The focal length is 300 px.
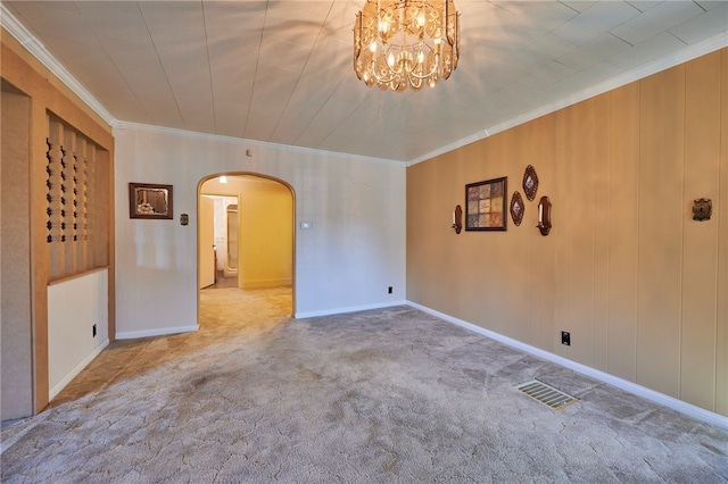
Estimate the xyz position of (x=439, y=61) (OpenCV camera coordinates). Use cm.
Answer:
(44, -105, 177)

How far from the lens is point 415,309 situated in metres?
5.02

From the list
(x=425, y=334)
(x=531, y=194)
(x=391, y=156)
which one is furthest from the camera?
(x=391, y=156)

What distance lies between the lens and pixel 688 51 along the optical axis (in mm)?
2098

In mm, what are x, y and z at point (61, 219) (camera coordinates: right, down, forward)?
(-2646, -194, 2652)

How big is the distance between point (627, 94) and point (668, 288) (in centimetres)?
155

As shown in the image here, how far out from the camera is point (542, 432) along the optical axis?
1.94m

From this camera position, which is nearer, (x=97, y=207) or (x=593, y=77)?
(x=593, y=77)

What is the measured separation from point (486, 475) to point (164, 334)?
3.83 metres

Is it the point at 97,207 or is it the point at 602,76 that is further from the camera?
the point at 97,207

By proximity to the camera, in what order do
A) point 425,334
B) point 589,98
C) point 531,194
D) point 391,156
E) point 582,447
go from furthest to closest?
1. point 391,156
2. point 425,334
3. point 531,194
4. point 589,98
5. point 582,447

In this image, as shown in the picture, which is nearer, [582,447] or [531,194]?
[582,447]

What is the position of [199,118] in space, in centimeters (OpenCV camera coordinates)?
(-185, -139, 341)

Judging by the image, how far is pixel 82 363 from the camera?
2807mm

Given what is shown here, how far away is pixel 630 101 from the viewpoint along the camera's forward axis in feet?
7.95

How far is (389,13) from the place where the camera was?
158 cm

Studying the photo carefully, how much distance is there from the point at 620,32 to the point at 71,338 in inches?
187

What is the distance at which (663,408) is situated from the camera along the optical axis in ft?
7.22

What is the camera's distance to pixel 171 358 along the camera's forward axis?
3.08m

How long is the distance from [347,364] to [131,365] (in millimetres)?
2082

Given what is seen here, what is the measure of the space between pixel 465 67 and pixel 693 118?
5.23 ft

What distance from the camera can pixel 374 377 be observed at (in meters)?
2.69

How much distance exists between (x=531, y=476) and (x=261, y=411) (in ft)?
5.63
